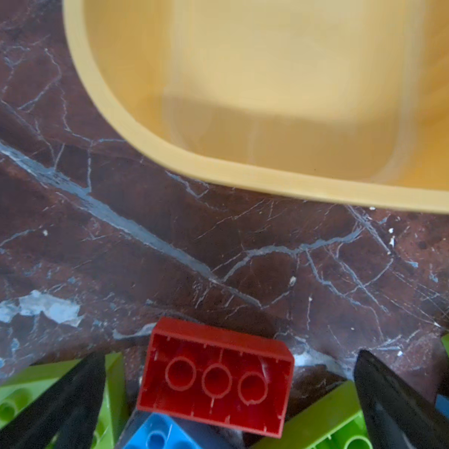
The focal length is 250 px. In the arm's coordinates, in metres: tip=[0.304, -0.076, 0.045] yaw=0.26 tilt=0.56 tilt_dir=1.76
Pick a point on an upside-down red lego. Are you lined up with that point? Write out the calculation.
Upside-down red lego: at (216, 375)
Spot straight below the gripper: (224, 347)
Offset right in the image ~ -0.004 m
Offset up in the image ~ -0.011 m
Image right, in the arm's axes = (cos(yaw), sin(yaw)) = (cos(0.26), sin(0.26)) = (0.966, 0.257)
Image up, in the arm's axes = (-sin(yaw), cos(yaw)) = (-0.257, 0.966)
Move = offset right * image right + offset up * image up = -0.004 * (0.966, 0.257) + (-0.011) * (-0.257, 0.966) = (-0.001, -0.012) m
Target = tip + move = (0.304, -0.076) + (-0.001, -0.012) = (0.303, -0.088) m
Length of the move = sqrt((-0.001)**2 + (-0.012)**2) = 0.012 m
Lined up (within 0.02 m)? 0.012 < 0.02, so yes
